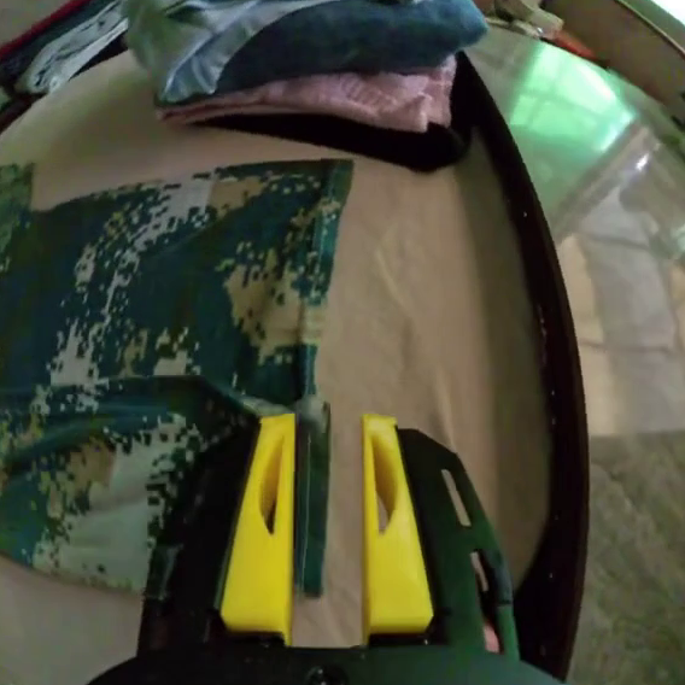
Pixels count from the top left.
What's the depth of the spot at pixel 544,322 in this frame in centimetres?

The z-distance from the camera to the spot at pixel 544,322 is 26.4 centimetres.

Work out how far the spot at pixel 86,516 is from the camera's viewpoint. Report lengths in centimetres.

Relative to the camera, the spot at pixel 86,516 sits at a depth of 21.2 centimetres.

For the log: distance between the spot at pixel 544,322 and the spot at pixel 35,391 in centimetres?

The distance from the spot at pixel 544,322 to the spot at pixel 35,391 is 47.4 centimetres.

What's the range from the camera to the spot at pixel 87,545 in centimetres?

The camera is separated from the spot at pixel 87,545 by 20.3 centimetres.

